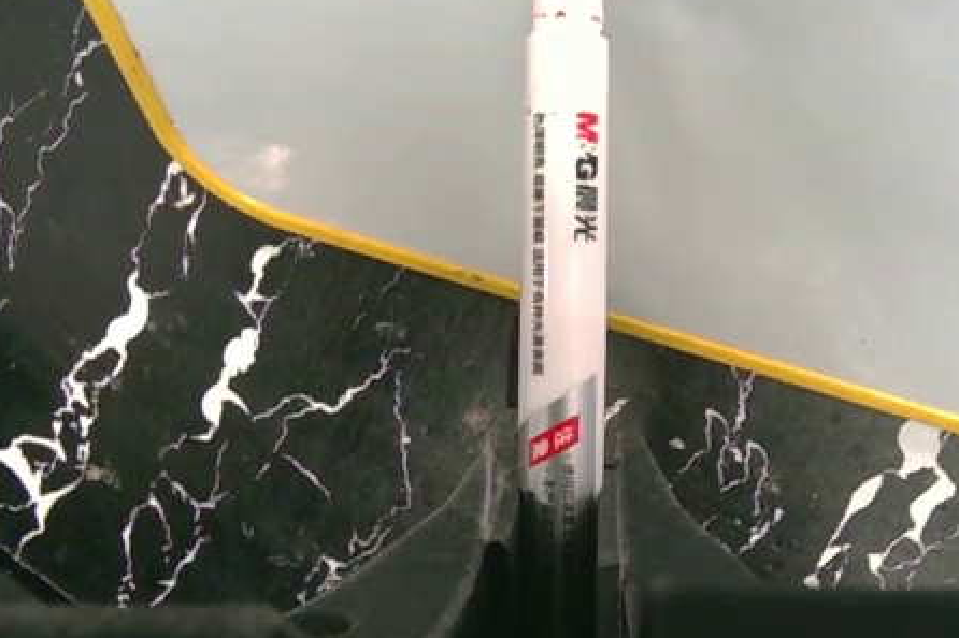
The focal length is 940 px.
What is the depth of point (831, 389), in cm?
21.2
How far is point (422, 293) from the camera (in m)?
0.246
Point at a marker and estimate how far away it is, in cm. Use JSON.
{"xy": [568, 54], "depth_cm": 10.8}
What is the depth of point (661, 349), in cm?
23.9
